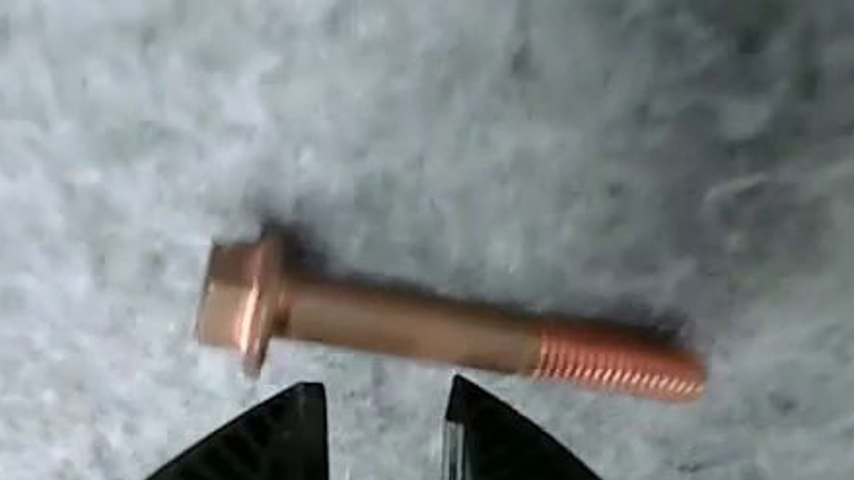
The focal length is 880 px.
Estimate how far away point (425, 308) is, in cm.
13.1
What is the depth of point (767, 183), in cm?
12.4
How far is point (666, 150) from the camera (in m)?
0.121
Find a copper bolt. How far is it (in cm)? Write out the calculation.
Location: (444, 323)
Edges: (200, 296), (657, 328)
Apparent size = sqrt((657 - 200)^2 + (328 - 296)^2) = 458 px
True size ≈ 7.1 cm
Distance from the camera = focal length * true size / apparent size = 880 * 7.1 / 458 = 13.6 cm
